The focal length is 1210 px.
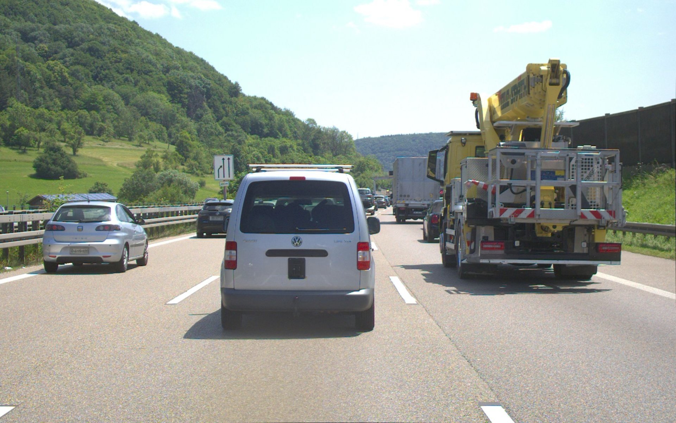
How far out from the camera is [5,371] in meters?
10.4

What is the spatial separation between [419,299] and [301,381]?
8.05 metres

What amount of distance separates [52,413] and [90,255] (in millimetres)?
15208

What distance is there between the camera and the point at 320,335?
1318 centimetres

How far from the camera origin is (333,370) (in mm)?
10595

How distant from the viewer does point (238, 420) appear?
817 cm

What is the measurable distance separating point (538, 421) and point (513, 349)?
12.5 feet

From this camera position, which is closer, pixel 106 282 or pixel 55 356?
pixel 55 356

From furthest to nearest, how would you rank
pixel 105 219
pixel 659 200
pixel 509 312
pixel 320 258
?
pixel 659 200, pixel 105 219, pixel 509 312, pixel 320 258

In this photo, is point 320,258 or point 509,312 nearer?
point 320,258

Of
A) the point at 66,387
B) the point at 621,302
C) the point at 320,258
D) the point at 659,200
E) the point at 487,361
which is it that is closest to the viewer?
the point at 66,387

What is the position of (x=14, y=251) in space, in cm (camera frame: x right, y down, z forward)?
(-734, 101, 2751)

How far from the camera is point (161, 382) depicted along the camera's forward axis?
9854mm

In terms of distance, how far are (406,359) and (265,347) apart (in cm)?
154

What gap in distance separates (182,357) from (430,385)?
275 centimetres

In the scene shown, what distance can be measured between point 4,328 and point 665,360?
24.0 ft

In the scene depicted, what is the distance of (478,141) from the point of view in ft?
85.1

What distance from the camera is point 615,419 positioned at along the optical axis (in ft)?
27.1

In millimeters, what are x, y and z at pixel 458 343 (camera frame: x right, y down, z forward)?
(1273, 1409, 12525)

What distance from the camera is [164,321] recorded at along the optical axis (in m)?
14.8

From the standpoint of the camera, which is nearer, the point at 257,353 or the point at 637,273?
the point at 257,353

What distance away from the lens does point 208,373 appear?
10429 millimetres

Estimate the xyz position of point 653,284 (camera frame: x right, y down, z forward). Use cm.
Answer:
(546, 132, 2073)
